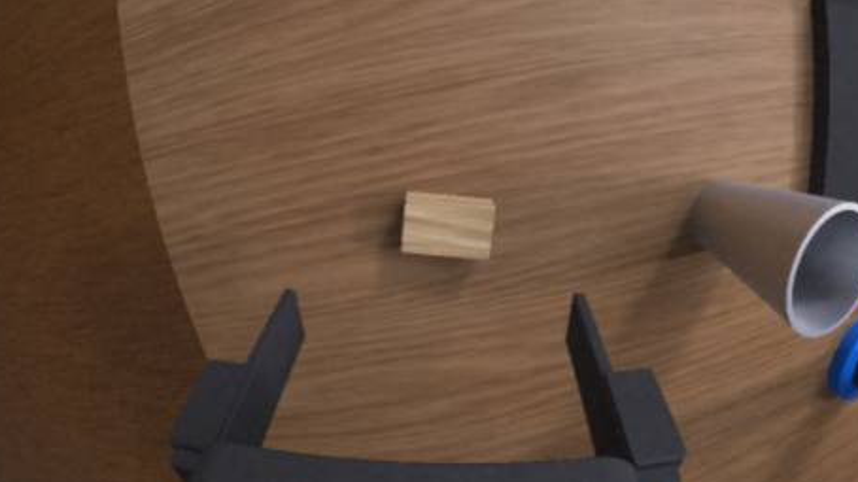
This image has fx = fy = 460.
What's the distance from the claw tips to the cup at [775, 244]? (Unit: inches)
6 inches

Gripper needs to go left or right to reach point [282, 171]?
left

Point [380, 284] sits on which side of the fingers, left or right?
left

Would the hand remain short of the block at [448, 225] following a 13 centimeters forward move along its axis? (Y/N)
N

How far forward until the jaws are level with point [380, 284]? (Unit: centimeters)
9 centimeters

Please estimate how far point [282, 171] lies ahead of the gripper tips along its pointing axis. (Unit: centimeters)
10 centimeters

